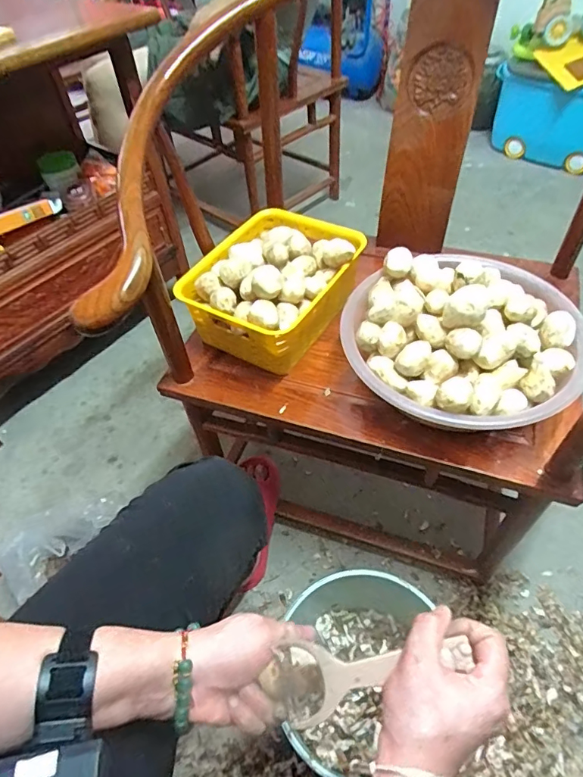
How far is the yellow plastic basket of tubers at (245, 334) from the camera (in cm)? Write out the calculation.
Opposite edges: (326, 221), (216, 349)
Real span: about 25.7 cm
Span in pixels = sqrt((326 - 216)^2 + (349 - 221)^2) = 169 px
Focal length: about 470 px
Distance = focal length * real span / span in pixels = 470 * 25.7 / 169 = 71.5 cm
